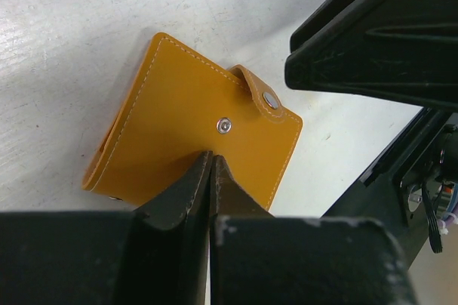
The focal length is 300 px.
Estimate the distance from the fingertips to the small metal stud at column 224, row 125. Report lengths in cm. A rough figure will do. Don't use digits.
two centimetres

